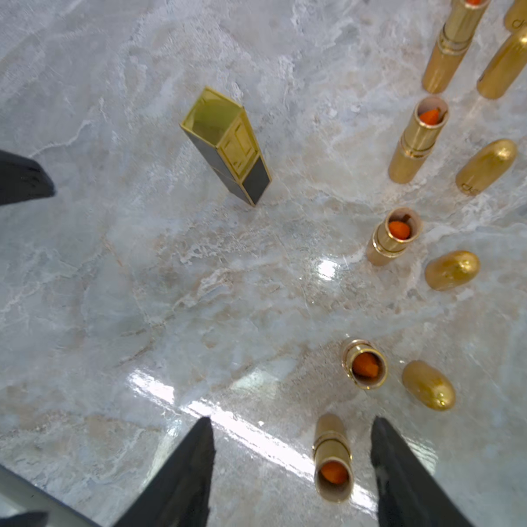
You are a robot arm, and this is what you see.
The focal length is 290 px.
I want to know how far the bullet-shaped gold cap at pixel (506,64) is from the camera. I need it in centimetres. The bullet-shaped gold cap at pixel (506,64) sits 18.0 centimetres from the camera.
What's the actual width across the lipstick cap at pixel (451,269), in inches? The real width of the lipstick cap at pixel (451,269) is roughly 0.7 inches.
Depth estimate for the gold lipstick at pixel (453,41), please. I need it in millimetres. Looking through the camera, the gold lipstick at pixel (453,41) is about 170 millimetres away.
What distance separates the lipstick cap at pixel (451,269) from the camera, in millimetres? In this image, the depth of the lipstick cap at pixel (451,269) is roughly 158 millimetres.
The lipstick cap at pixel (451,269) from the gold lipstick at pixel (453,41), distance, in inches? distance from the lipstick cap at pixel (451,269) to the gold lipstick at pixel (453,41) is roughly 4.9 inches
